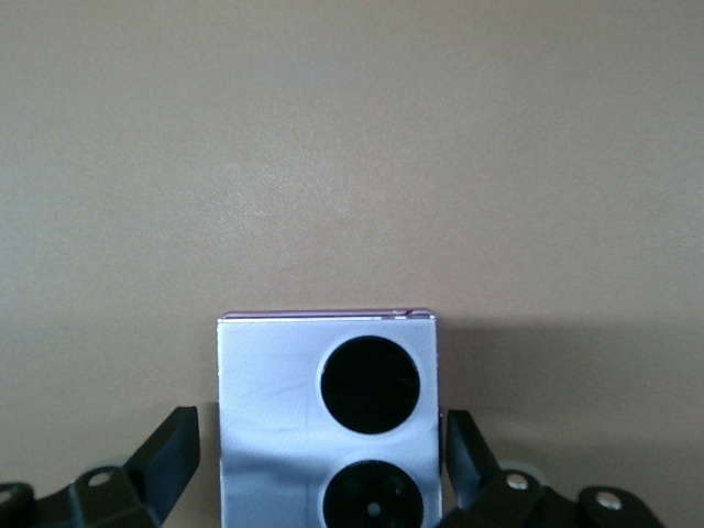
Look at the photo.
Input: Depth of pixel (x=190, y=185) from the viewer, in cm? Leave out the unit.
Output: 16.8
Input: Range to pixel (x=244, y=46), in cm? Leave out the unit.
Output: 16.8
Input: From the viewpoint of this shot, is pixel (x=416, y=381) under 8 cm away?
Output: No.
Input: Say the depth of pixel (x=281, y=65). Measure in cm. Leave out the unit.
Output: 16.7
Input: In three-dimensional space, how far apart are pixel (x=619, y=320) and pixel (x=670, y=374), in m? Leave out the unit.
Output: 0.026
